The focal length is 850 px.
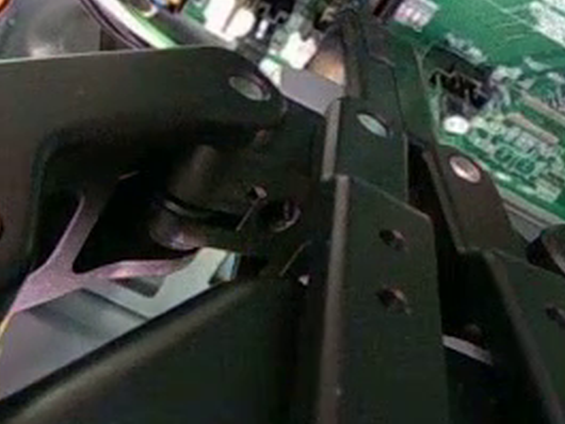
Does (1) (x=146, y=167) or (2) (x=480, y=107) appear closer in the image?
(1) (x=146, y=167)

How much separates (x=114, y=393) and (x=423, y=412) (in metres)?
0.026

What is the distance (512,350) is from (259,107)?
4.8 cm

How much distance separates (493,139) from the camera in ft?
0.680

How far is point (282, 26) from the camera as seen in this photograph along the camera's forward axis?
0.612 feet

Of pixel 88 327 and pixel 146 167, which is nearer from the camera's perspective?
pixel 146 167

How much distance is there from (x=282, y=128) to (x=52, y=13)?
0.362 feet

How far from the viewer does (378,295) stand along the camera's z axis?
0.287 ft

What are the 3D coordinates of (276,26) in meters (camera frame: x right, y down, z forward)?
(-0.001, -0.041, 0.185)

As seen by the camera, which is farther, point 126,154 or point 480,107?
point 480,107

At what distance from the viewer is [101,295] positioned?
27.5 centimetres

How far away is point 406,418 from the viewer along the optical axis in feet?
0.240

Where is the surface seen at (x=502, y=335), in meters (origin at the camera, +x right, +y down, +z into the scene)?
(0.025, 0.014, 0.096)

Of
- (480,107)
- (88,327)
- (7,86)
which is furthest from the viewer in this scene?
(88,327)

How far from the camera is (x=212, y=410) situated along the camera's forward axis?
7.5 cm

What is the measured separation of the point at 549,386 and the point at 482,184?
5.0 centimetres

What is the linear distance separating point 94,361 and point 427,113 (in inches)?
3.33

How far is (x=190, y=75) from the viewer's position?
114 mm

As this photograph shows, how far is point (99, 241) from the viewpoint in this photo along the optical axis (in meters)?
0.110

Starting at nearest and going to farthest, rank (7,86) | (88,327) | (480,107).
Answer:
(7,86), (480,107), (88,327)

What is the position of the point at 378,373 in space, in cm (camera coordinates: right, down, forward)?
(0.8, 1.4, 7.6)

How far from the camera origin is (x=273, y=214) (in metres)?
0.116
